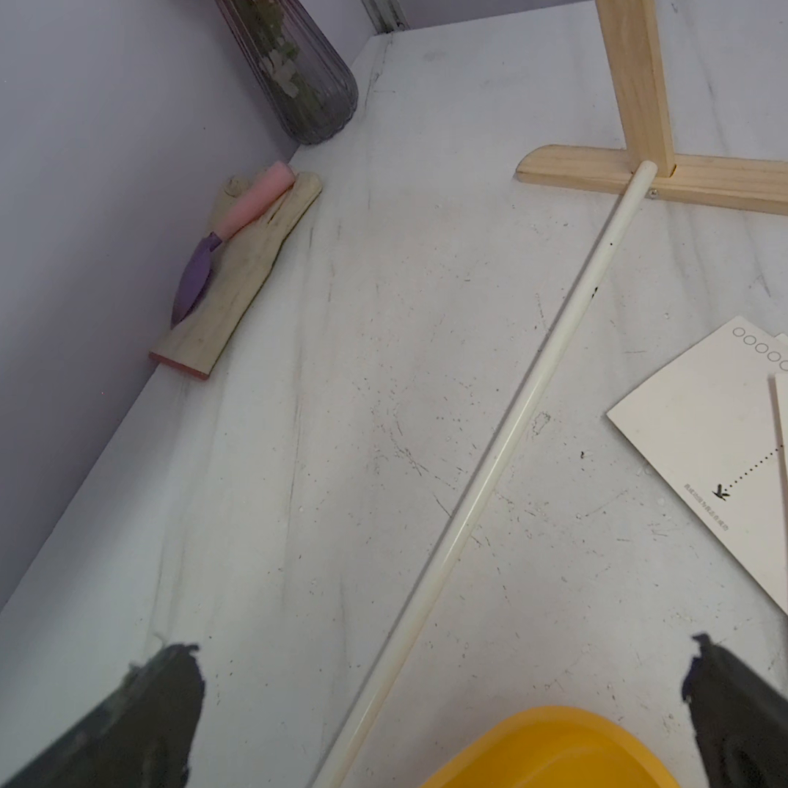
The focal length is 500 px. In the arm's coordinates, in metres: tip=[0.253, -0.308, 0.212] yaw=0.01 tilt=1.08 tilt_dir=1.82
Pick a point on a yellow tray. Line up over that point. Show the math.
Yellow tray: at (558, 775)
Spot straight below the gripper: (612, 705)
Offset right in the picture ~ -0.027 m
Offset up in the picture ~ -0.027 m
Picture right, in the arm's axes = (cos(yaw), sin(yaw)) = (cos(0.01), sin(0.01)) = (1.000, 0.010)
Picture up, in the arm's axes = (-sin(yaw), cos(yaw)) = (-0.010, 1.000)
Move = offset right * picture right + offset up * picture up = -0.027 * (1.000, 0.010) + (-0.027) * (-0.010, 1.000) = (-0.027, -0.027) m
Target = tip + move = (0.253, -0.308) + (-0.027, -0.027) = (0.226, -0.335) m
Length of the move = sqrt((-0.027)**2 + (-0.027)**2) = 0.038 m
Already lined up (within 0.02 m)? 0.038 >= 0.02, so no
